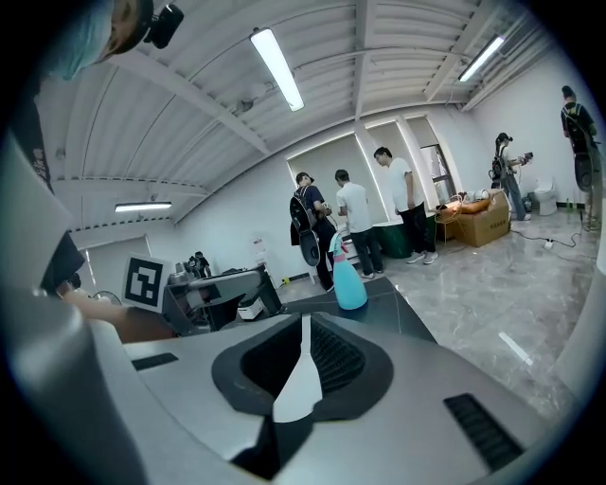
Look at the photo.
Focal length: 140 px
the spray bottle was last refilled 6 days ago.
Which one is farther, camera-wise: pixel 171,247 or pixel 311,116? -> Pixel 171,247
What's the range from the camera to the teal bottle @ 347,279? (Unit: m) -> 0.37 meters
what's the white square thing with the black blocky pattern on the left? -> a fiducial marker tag
Assess if pixel 390,209 is at a larger distance from the camera than pixel 235,186. -> No
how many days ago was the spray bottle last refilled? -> it was last refilled 6 days ago.
How far is pixel 410,151 from me, looking through this camera? (Unit: m) -> 2.33 meters
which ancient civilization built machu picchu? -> the inca
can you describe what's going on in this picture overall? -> it's a wide fisheye view of a bright room with white walls, a shiny grey floor and strip lights on the ceiling. several people are standing around in the background, some near a table and a big cardboard box. up close there's a gripper, with a dark surface and a few objects just past it.
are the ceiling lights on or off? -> they're on
